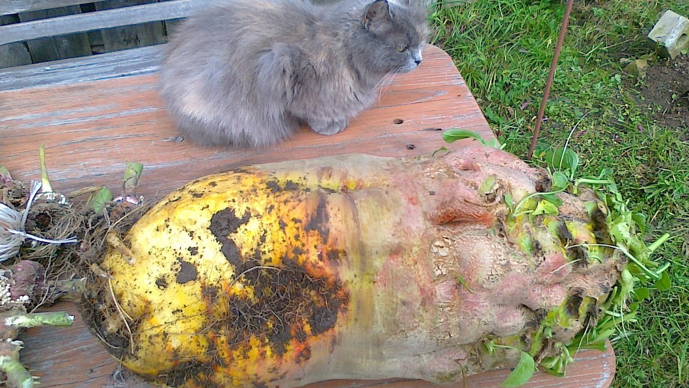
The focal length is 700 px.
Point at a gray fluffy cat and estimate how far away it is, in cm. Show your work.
Pixel: (287, 62)
Endpoints: (161, 95), (427, 28)
Size in pixels = √((427 - 161)² + (95 - 28)²) = 274 px
Physical size ≈ 36.0 cm
Depth = focal length × physical size / size in pixels = 700 × 36.0 / 274 = 92.0 cm
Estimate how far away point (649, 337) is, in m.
1.033
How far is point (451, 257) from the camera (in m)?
0.633
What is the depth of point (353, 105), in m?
0.932
